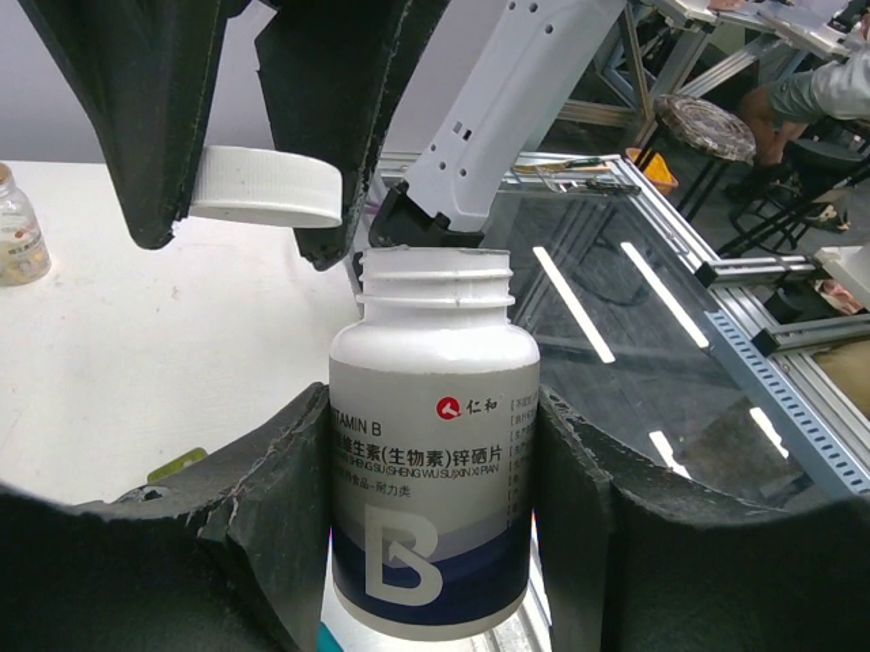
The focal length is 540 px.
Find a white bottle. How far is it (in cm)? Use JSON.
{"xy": [432, 376], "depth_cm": 10.5}
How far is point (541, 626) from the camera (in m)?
0.382
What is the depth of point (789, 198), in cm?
264.0
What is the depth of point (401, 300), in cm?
11.0
